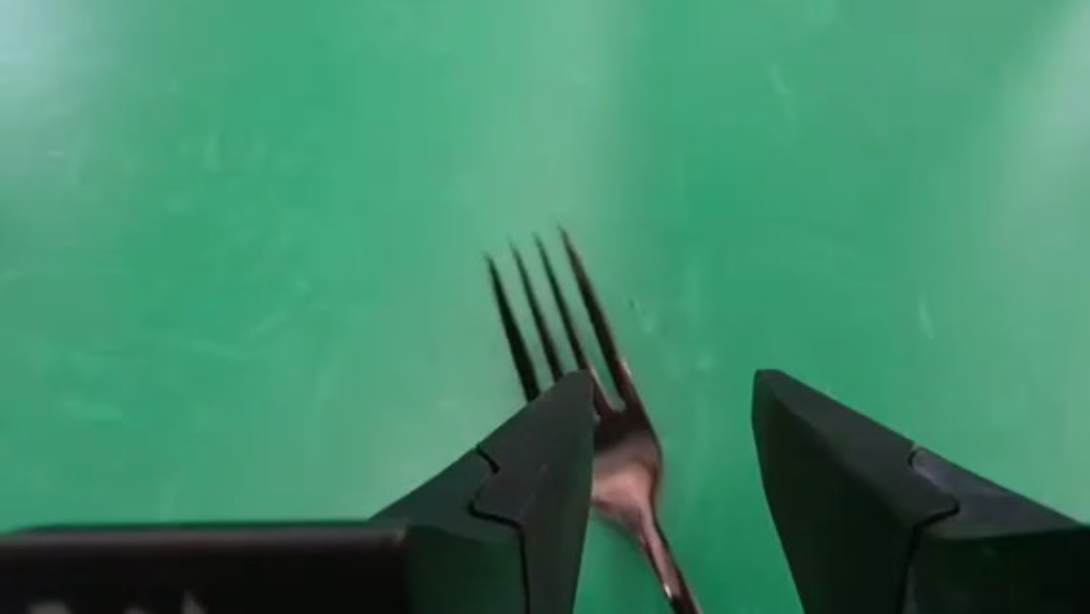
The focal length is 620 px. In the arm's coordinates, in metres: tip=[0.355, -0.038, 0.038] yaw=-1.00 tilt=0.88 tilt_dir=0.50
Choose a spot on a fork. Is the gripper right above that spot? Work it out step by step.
Fork: pixel (610, 417)
Spot straight below the gripper: (648, 461)
Offset right in the picture ≈ -0.009 m
Offset up in the picture ≈ 0.010 m
Picture right, in the arm's axes = (cos(yaw), sin(yaw)) = (cos(-1.00), sin(-1.00)) = (0.540, -0.841)
Picture up, in the arm's axes = (-sin(yaw), cos(yaw)) = (0.841, 0.540)
Move = offset right * picture right + offset up * picture up = -0.009 * (0.540, -0.841) + 0.010 * (0.841, 0.540) = (0.004, 0.013) m
New position = tip + move = (0.355, -0.038) + (0.004, 0.013) = (0.359, -0.025) m
Distance to move = sqrt(0.004^2 + 0.013^2) = 0.014 m
Lined up (within 0.02 m)? 0.014 < 0.02, so yes
